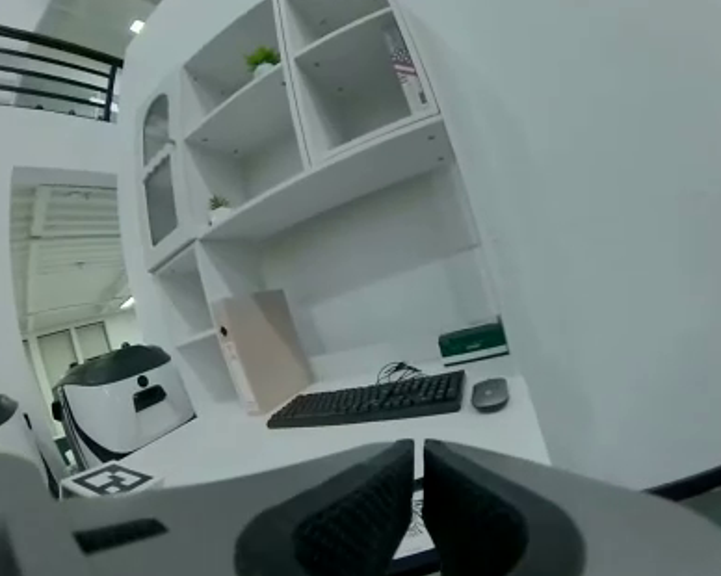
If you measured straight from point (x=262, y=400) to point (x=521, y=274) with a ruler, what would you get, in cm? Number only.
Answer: 76.2
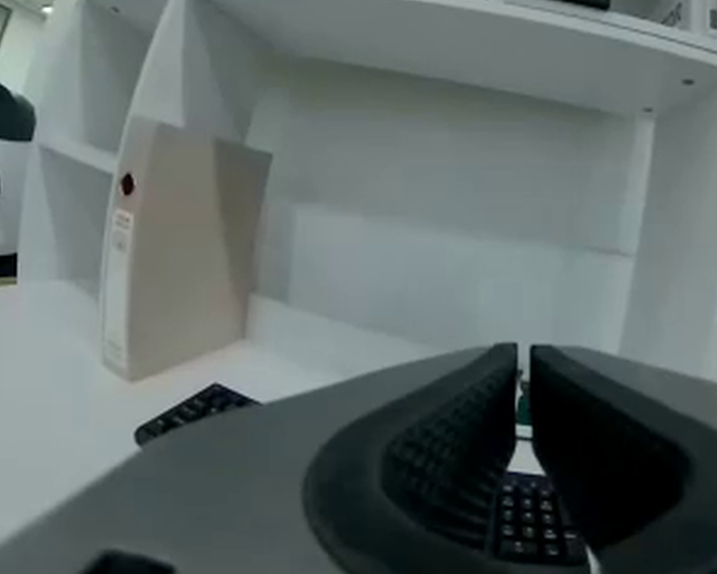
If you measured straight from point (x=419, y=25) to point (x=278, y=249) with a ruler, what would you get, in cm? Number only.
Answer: 49.5
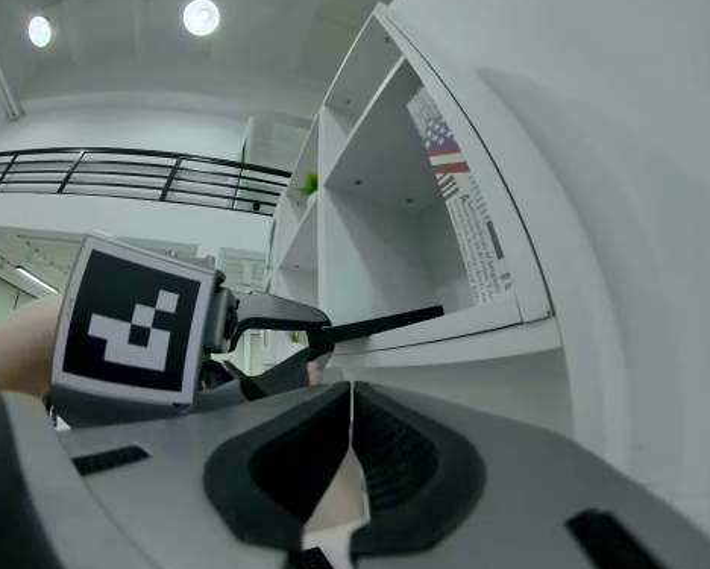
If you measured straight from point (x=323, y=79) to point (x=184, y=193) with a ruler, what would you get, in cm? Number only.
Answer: 339.0
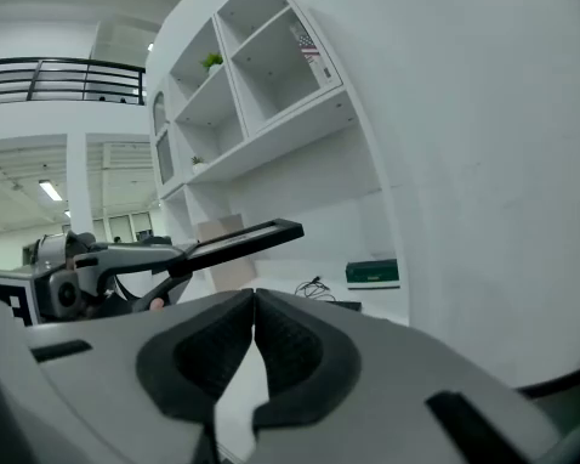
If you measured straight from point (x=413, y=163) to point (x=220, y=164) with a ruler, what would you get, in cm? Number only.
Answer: 63.5
